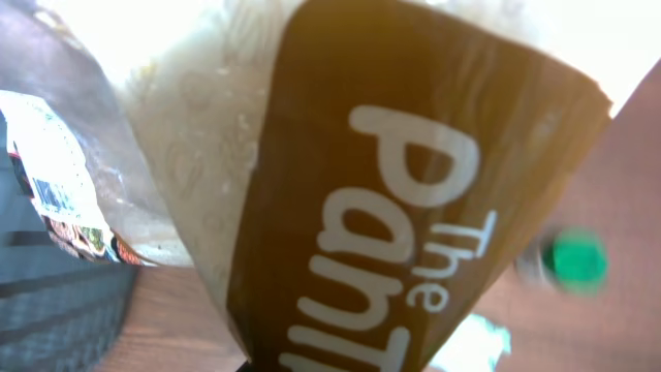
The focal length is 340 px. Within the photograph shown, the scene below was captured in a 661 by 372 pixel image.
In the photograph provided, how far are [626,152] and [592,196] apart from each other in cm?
9.7

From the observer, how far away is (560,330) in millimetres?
469

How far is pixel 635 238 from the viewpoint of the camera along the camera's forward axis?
498mm

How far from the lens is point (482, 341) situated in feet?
1.499

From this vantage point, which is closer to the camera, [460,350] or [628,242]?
[460,350]

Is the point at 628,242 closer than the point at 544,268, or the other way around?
the point at 544,268

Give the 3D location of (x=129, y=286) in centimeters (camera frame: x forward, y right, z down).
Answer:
(44.2, -26.9, 13.2)

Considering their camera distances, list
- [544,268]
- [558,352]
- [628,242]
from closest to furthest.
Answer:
[544,268] → [558,352] → [628,242]

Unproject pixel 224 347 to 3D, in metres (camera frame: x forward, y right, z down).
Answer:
(0.443, -0.143, 0.213)

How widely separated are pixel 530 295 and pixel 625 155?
27.3cm

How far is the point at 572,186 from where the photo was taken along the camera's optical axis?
1.662ft

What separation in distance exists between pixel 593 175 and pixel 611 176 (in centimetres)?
3.0

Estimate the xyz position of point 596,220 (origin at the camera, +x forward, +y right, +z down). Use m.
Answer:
(0.499, 0.398, 0.050)

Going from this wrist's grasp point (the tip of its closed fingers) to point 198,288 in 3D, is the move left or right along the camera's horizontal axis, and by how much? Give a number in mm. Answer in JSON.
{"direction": "left", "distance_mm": 180}

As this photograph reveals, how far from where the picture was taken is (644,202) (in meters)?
0.508

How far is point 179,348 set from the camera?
0.440m

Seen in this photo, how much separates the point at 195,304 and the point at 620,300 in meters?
0.602

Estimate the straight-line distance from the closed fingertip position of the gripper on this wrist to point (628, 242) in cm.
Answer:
60.0

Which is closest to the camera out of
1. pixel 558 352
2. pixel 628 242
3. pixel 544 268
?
pixel 544 268

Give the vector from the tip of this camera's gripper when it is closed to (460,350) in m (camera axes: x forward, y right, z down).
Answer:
(0.355, 0.174, 0.187)

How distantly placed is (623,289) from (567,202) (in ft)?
0.478

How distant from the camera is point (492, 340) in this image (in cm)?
45.9

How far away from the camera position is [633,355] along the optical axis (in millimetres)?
468

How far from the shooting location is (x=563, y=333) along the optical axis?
468mm

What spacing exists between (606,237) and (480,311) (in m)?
0.227
